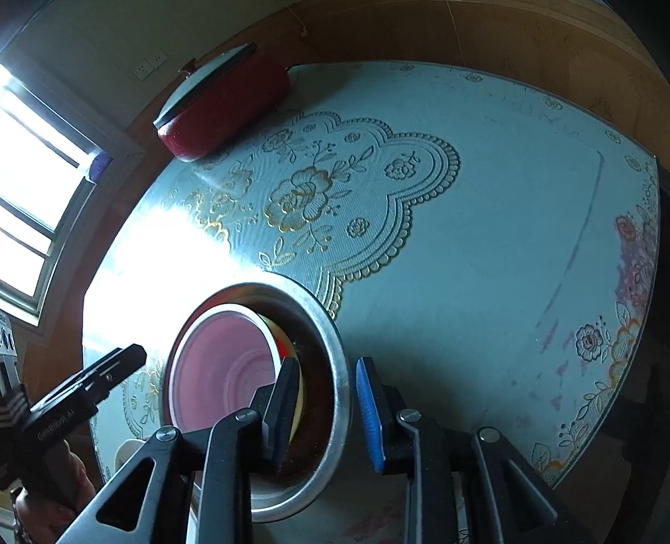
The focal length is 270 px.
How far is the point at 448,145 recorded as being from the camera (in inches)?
9.12

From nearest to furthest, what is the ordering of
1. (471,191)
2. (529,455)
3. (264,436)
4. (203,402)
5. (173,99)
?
(264,436)
(529,455)
(203,402)
(471,191)
(173,99)

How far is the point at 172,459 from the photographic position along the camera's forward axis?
0.164 feet

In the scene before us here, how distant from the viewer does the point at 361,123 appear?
30.4cm

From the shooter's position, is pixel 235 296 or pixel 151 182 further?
pixel 151 182

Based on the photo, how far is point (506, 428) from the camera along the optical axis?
0.390ft

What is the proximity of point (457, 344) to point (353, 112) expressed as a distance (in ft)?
1.057

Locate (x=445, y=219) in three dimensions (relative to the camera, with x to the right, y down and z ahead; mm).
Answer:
(89, -43, 200)

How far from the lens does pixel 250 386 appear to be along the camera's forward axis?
0.189 meters

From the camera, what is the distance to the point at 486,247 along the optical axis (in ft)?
0.576

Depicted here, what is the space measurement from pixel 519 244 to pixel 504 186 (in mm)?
59

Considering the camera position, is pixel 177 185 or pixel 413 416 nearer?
pixel 413 416

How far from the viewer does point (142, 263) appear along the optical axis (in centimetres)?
41.9

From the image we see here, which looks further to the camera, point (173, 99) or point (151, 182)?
point (151, 182)

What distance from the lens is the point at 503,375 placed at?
0.443ft

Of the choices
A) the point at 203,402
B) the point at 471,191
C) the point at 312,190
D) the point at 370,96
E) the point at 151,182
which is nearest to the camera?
the point at 203,402

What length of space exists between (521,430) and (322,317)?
145mm

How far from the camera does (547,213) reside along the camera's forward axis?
16.2 centimetres

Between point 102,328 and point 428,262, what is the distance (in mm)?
648

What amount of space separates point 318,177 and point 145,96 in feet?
4.005

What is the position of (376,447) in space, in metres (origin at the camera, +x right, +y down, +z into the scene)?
(0.014, 0.055, 0.070)

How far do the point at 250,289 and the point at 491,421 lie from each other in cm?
18.2

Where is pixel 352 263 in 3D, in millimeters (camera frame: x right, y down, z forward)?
(14, -7, 218)
